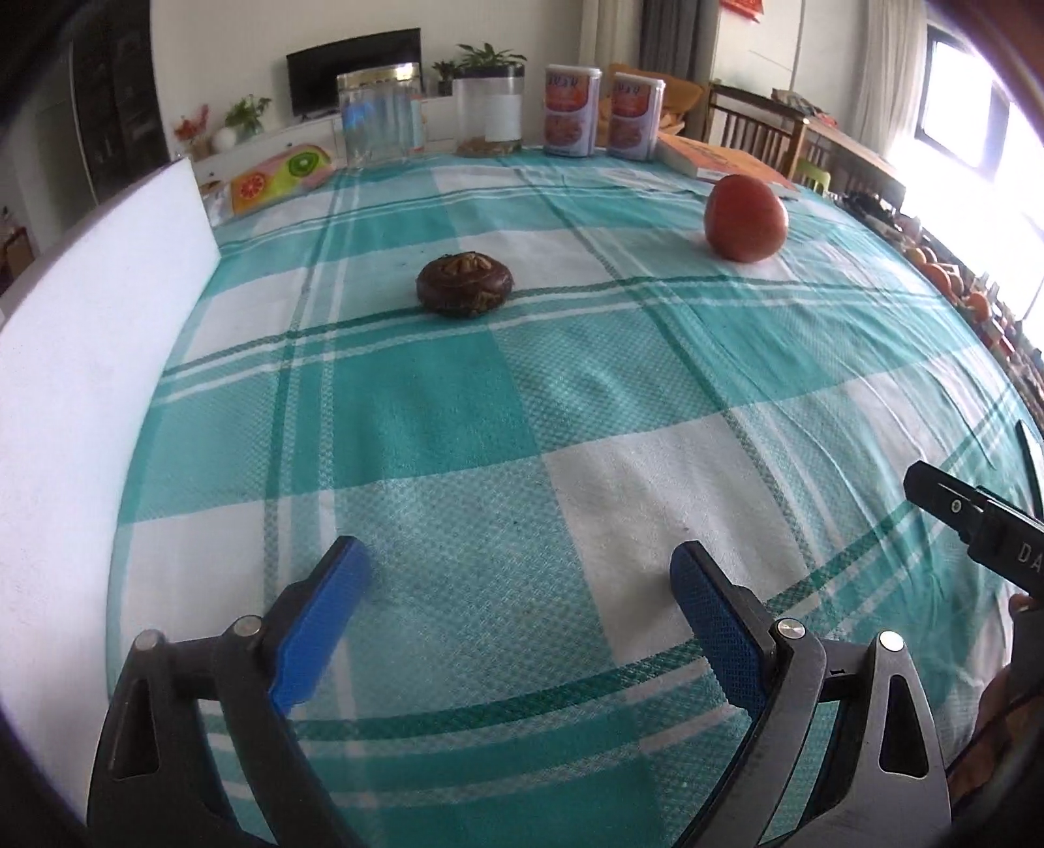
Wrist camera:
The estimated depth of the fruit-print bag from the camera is 299 mm.
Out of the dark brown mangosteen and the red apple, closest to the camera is the dark brown mangosteen.
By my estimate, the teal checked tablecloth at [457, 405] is 151 mm from the camera.
